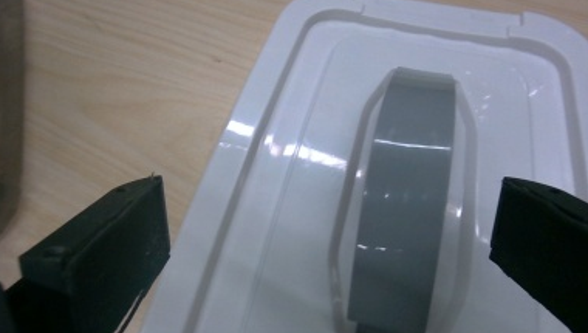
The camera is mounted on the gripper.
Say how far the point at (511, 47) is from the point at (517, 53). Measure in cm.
About 0.5 centimeters
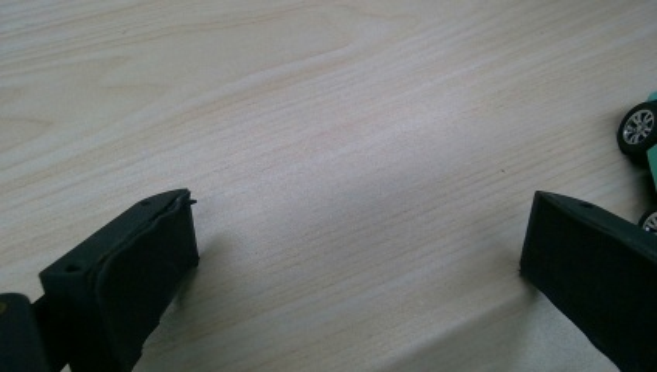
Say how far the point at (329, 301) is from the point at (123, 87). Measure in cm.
About 11.0 centimeters
